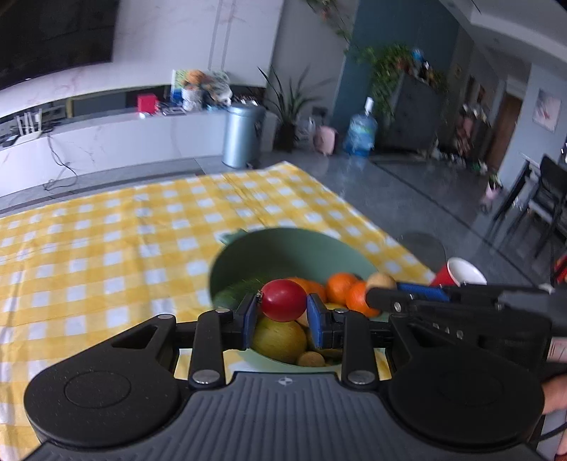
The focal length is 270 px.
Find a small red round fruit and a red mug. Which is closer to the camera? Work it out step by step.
Small red round fruit: pixel (284, 298), depth ~ 14.7 cm
Red mug: pixel (452, 272), depth ~ 32.7 cm
Compare the depths: 14.7 < 32.7
Closer: small red round fruit
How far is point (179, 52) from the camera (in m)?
1.37
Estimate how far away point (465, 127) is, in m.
3.64
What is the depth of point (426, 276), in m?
0.44
